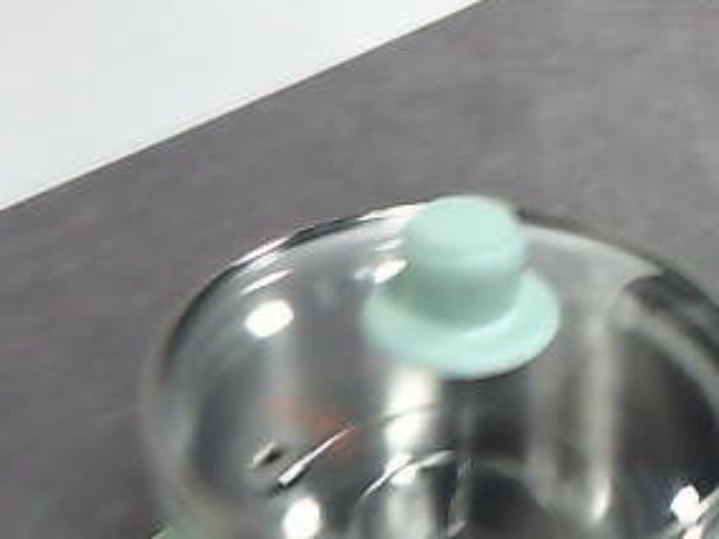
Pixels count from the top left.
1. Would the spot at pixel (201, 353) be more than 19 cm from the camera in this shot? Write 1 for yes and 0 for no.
1
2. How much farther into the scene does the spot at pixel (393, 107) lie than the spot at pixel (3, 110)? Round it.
11 cm.
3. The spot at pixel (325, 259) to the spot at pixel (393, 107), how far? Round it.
45 cm.
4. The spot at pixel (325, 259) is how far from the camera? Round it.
33 cm.
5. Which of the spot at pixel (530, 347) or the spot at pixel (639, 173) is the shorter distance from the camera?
The spot at pixel (530, 347).
